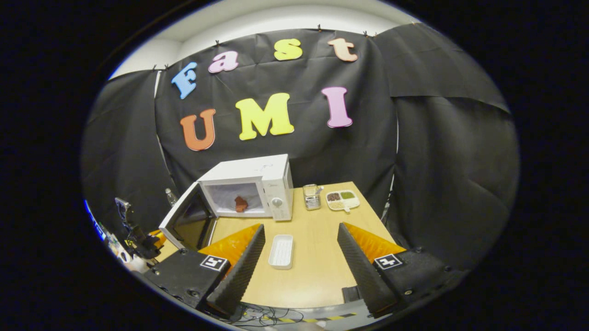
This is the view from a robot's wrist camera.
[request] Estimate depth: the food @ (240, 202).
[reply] 69.6 cm or so.
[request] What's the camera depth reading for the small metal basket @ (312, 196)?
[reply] 68.9 cm or so.
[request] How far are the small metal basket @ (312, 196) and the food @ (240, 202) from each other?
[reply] My estimate is 36.9 cm.
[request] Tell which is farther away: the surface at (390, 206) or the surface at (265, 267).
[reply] My answer is the surface at (390, 206).
